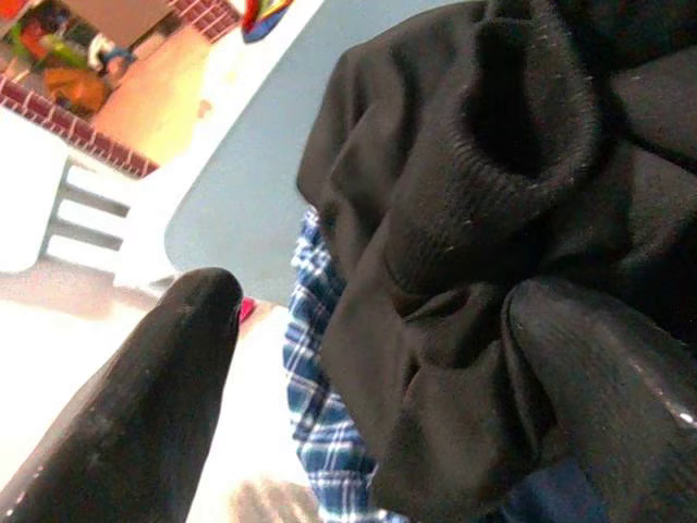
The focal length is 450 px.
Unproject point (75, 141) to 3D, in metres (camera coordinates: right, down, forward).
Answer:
(-0.611, -0.266, 0.978)

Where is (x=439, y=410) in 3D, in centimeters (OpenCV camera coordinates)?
(2.2, 3.7, 10.9)

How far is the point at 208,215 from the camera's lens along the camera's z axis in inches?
10.61

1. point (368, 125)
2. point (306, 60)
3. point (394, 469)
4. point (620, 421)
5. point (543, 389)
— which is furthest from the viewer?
point (306, 60)

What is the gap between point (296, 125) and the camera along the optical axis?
26.5 centimetres

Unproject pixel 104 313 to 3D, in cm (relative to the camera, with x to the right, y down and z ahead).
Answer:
(-53.0, 11.2, 94.6)

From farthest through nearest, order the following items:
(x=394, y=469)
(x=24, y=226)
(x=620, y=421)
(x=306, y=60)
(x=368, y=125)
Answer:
(x=24, y=226) → (x=306, y=60) → (x=368, y=125) → (x=394, y=469) → (x=620, y=421)

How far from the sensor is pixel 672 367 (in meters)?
0.060

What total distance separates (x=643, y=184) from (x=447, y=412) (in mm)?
65

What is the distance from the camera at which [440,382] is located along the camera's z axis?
0.361 feet

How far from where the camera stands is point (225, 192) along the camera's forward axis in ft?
0.876

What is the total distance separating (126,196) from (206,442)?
41.06 inches

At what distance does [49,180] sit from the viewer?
897mm

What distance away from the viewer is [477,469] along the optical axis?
9.8 cm

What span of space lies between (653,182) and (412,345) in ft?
0.224

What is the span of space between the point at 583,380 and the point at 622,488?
0.016m

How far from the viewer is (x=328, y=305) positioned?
8.58 inches

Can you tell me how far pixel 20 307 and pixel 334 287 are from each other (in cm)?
87.9

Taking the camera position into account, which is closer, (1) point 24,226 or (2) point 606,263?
(2) point 606,263

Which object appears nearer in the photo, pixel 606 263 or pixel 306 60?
pixel 606 263

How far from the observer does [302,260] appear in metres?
0.229

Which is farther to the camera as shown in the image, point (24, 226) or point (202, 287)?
point (24, 226)
